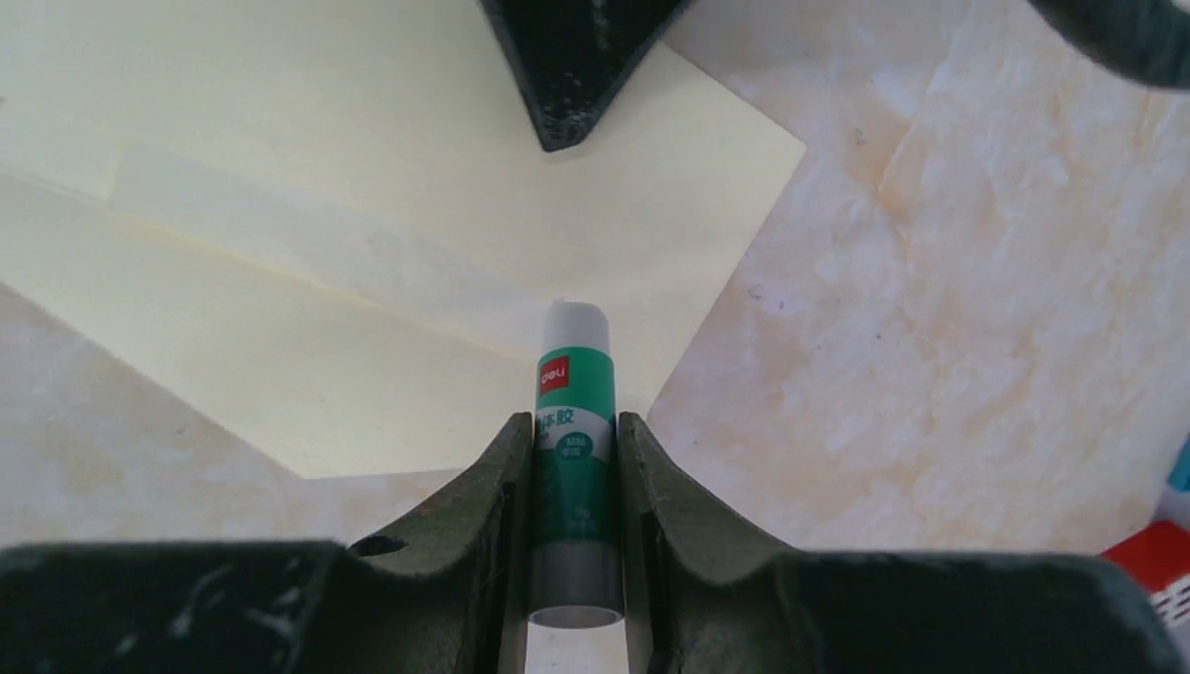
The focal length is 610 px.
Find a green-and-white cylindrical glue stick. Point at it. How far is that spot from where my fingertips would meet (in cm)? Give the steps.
Where the fingertips would meet: pixel (579, 425), depth ≈ 14.9 cm
Green-and-white cylindrical glue stick: pixel (576, 590), depth ≈ 10.0 cm
Ahead = object depth - fingertip depth = 10.0 - 14.9 = -4.9 cm
Right of the fingertips ≈ 0.1 cm
Down from the fingertips ≈ 2.1 cm
Straight-line distance = sqrt(ahead^2 + right^2 + down^2) = sqrt((-4.9)^2 + 0.1^2 + 2.1^2) = 5.3 cm
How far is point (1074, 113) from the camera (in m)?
0.24
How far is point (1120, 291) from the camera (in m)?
0.29
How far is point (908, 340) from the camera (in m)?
0.27
